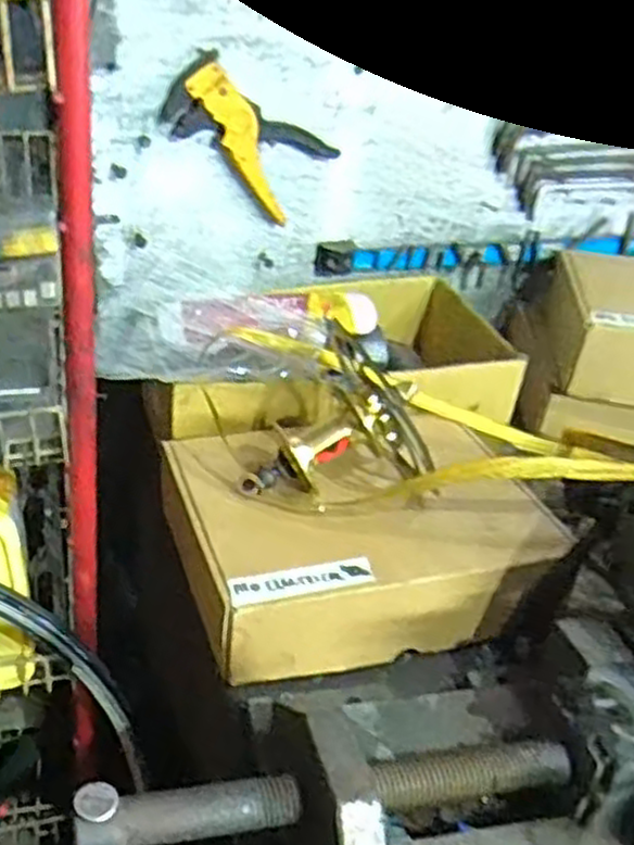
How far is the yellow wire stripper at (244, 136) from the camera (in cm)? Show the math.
Edge pixels: (202, 52), (335, 159)
True size ≈ 16.2 cm
Size in pixels = √((335 - 202)² + (159 - 52)²) = 171 px
Focal length ≈ 800 px
Distance = focal length · true size / size in pixels = 800 · 16.2 / 171 = 75.8 cm
